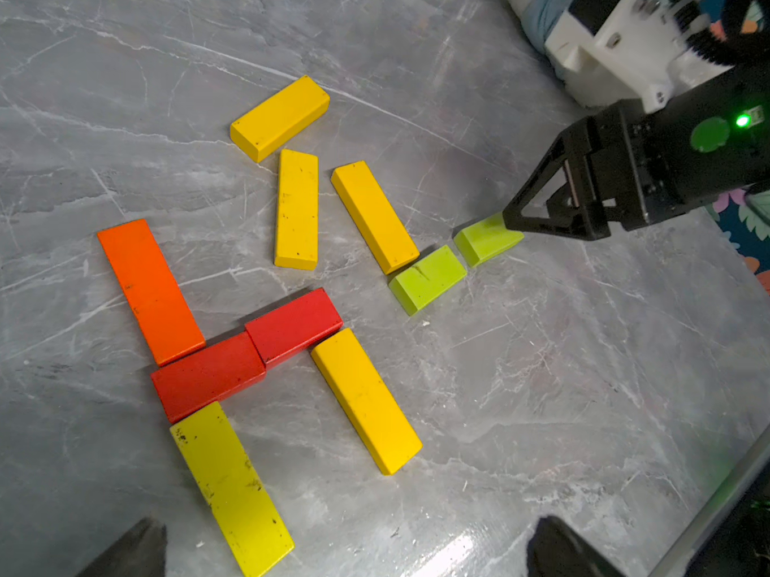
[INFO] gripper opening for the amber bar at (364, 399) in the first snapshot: 32 mm
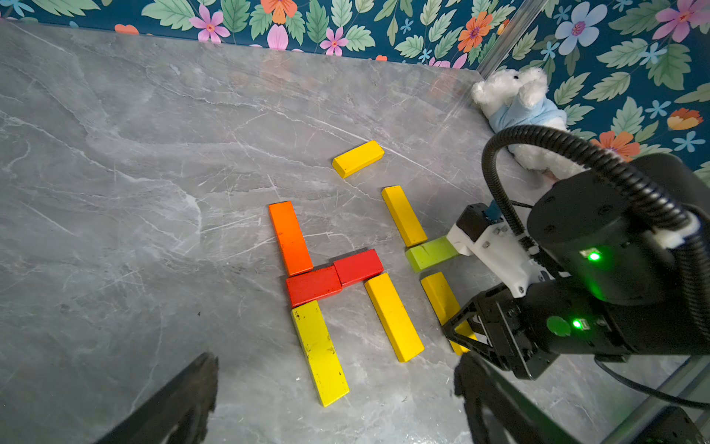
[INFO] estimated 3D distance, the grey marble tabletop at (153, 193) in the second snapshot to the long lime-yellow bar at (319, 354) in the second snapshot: 255 mm
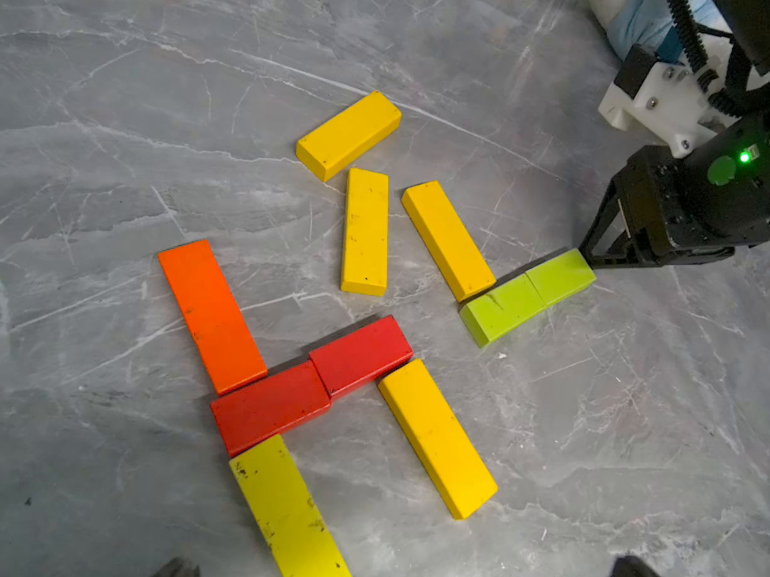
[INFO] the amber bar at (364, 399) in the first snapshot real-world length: 91 mm
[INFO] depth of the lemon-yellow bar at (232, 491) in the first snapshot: 210 mm
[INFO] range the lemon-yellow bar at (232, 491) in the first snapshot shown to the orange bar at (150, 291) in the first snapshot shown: 121 mm
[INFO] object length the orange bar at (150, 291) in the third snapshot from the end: 89 mm
